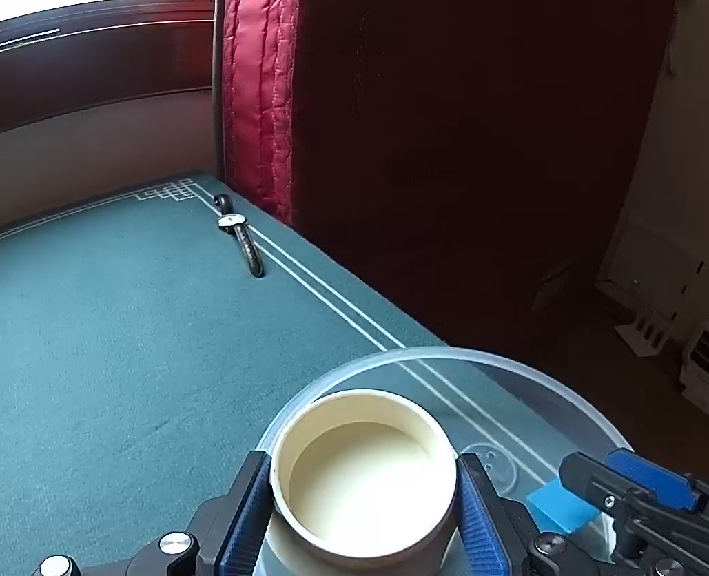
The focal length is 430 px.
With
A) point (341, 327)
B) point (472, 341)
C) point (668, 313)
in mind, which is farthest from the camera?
point (668, 313)

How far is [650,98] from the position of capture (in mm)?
1311

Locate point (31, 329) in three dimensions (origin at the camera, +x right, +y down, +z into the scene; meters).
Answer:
(-0.263, 0.023, 0.271)

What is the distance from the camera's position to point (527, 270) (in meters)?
0.978

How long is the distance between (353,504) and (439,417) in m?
0.161

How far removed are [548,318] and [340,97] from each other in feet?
3.797

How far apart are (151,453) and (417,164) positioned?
1.503ft

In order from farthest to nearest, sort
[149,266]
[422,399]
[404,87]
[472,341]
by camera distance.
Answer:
[472,341]
[404,87]
[149,266]
[422,399]

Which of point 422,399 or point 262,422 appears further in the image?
point 422,399

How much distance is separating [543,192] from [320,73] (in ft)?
2.131

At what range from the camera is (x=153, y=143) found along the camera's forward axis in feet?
1.773

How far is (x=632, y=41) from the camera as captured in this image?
3.063 ft

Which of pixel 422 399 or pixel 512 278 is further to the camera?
pixel 512 278

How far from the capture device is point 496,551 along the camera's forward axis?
6.9 cm

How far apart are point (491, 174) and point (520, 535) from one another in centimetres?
67.7

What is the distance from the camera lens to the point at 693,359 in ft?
4.557

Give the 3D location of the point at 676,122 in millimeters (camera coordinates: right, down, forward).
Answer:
(1363, -778, 1343)

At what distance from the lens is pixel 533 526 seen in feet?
0.250

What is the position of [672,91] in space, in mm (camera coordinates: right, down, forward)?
(1344, -916, 1303)

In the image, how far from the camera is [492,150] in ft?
2.112

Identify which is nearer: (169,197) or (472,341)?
(169,197)

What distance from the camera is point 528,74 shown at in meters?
0.625

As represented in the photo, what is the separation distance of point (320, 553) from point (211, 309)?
0.850 ft
